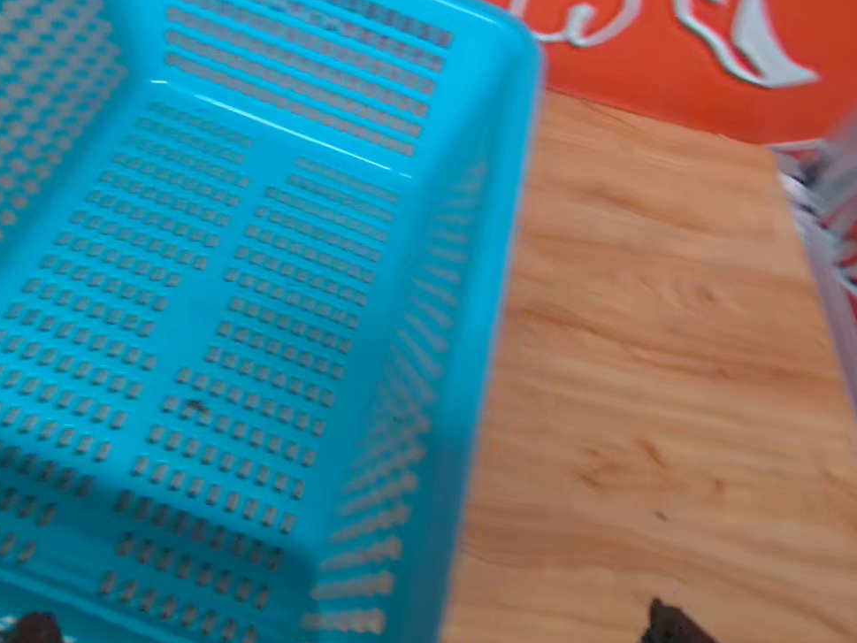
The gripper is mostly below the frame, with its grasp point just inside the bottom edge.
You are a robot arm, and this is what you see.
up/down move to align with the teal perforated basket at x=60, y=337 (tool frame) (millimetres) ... 62 down
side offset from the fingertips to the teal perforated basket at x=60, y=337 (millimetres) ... 144 left
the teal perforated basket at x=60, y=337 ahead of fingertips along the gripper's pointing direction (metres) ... 0.197
